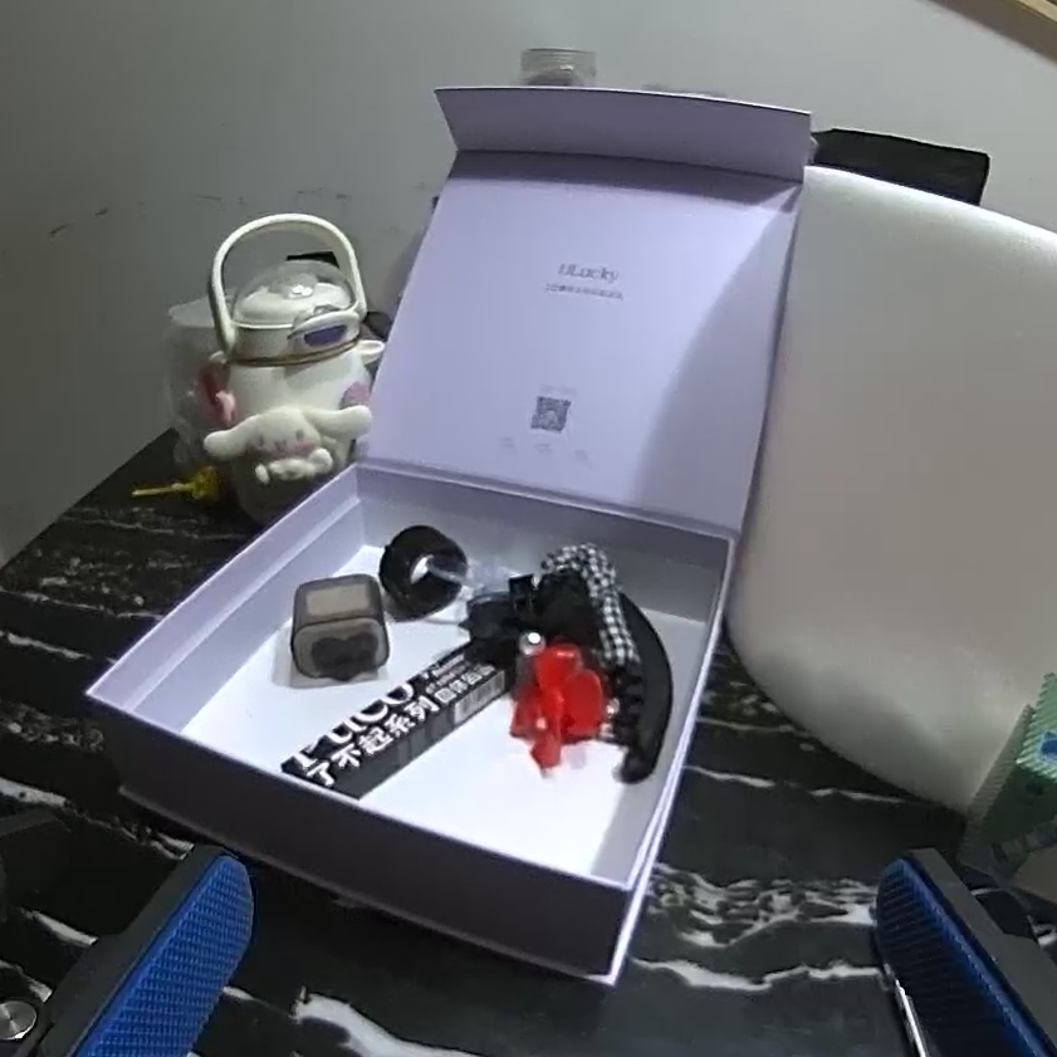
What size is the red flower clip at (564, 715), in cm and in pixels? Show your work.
Physical size ≈ 4.2 cm
Endpoints: (526, 669), (587, 742)
Size in pixels = √((587 − 526)² + (742 − 669)²) = 95 px
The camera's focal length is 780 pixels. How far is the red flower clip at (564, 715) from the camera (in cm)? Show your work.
Depth = focal length × physical size / size in pixels = 780 × 4.2 / 95 = 34.5 cm
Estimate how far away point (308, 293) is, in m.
0.40
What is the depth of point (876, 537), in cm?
31.0
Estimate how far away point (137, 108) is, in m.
0.54
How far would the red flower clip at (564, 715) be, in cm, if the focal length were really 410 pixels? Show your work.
Depth = focal length × physical size / size in pixels = 410 × 4.2 / 95 = 18.1 cm
